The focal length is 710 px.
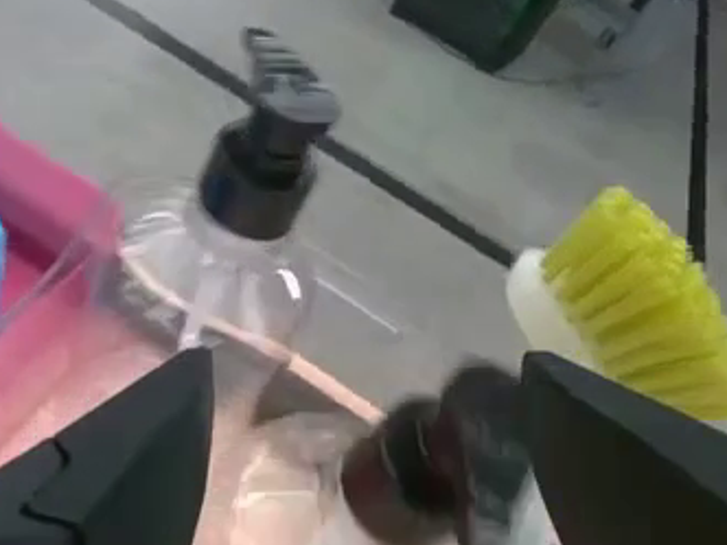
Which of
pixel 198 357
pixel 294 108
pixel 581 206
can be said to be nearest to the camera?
pixel 198 357

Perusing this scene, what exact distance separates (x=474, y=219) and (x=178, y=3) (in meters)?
1.097

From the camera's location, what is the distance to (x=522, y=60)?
9.199ft

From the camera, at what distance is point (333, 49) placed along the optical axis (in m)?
2.297

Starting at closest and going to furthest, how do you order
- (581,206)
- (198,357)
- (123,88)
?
1. (198,357)
2. (123,88)
3. (581,206)

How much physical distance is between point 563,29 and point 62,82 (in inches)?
88.85

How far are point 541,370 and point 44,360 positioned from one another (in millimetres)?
255

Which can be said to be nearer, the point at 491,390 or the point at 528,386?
the point at 528,386

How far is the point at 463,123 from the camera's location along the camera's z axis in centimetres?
234.2

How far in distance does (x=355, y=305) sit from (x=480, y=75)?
2445 mm

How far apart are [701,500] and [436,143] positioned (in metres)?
2.189

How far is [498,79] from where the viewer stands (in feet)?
8.601

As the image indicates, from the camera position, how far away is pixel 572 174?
95.56 inches

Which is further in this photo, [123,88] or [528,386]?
[123,88]

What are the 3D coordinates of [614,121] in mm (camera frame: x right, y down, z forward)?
(944, -575, 2788)

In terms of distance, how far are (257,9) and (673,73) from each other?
2.038m

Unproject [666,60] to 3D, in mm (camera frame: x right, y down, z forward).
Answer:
(1386, -979, 3386)

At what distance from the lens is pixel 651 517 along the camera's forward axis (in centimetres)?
7.7

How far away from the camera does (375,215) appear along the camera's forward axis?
6.186 feet

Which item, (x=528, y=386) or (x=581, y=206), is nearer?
(x=528, y=386)

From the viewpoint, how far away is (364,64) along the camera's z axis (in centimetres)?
231.6

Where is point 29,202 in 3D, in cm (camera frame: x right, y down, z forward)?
(-14.7, -3.1, 30.1)

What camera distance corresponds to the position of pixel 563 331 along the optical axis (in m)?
0.200
